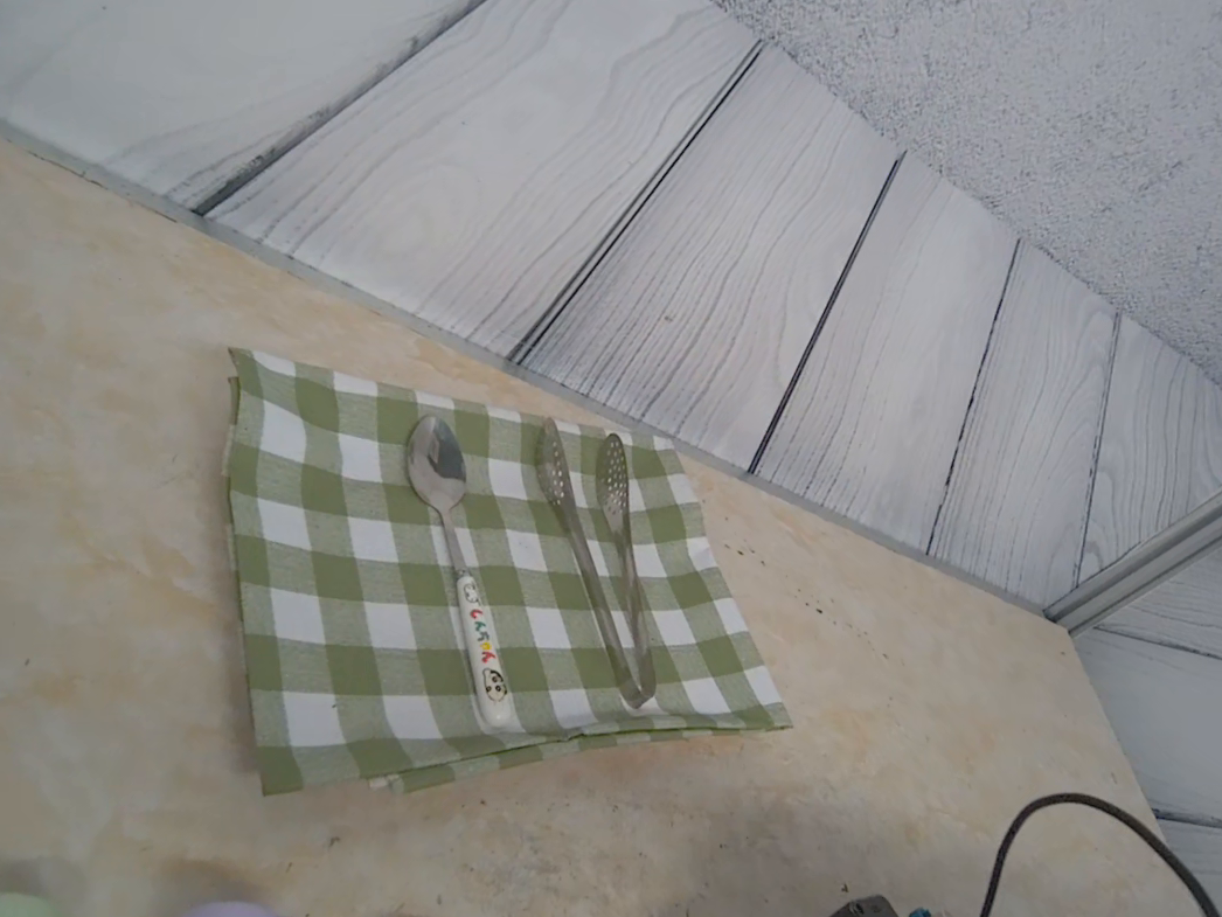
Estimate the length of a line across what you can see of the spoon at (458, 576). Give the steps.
Real size ≈ 17.5 cm
Edge pixels: (425, 416), (490, 730)
Apparent size = √((490 − 425)² + (730 − 416)²) = 321 px
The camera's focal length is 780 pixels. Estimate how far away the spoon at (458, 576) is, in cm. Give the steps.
Depth = focal length × real size ÷ apparent size = 780 × 17.5 ÷ 321 = 42.5 cm
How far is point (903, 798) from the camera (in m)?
0.542
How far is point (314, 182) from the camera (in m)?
0.468
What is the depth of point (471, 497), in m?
0.458
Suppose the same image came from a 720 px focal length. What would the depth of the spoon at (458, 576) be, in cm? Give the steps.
Depth = focal length × real size ÷ apparent size = 720 × 17.5 ÷ 321 = 39.3 cm
